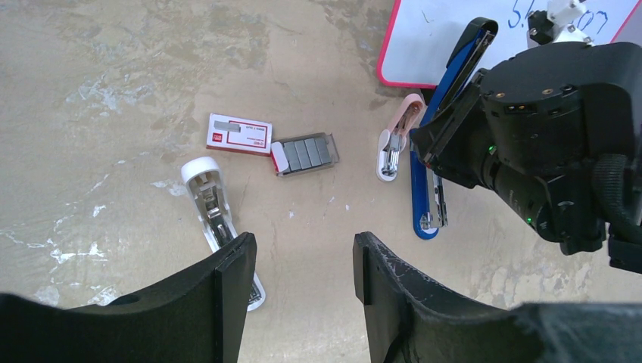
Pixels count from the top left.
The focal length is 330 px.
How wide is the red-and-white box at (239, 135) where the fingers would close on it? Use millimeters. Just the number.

37

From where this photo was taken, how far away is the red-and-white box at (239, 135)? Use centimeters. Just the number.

35.6

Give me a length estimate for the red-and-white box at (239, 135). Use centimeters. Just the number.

6.8

